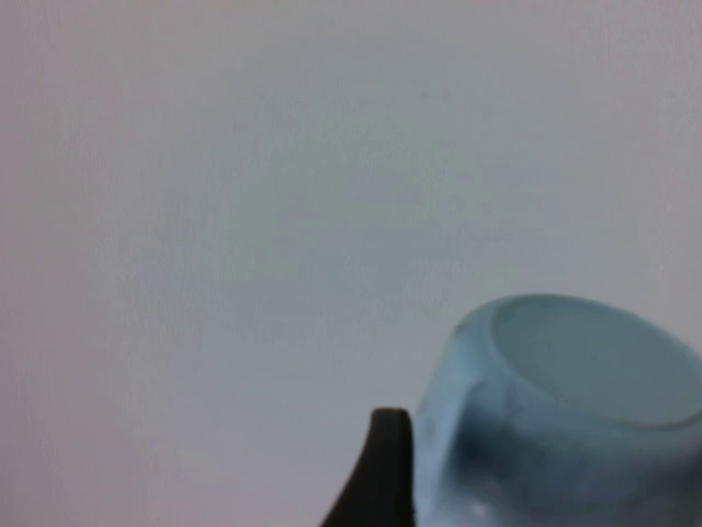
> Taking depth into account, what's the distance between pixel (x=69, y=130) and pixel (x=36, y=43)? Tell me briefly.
Looks like 6.0 cm.
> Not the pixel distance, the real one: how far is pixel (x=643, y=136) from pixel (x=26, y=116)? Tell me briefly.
40.1 cm or so.
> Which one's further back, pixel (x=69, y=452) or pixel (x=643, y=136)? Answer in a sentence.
Pixel (x=69, y=452) is further away.
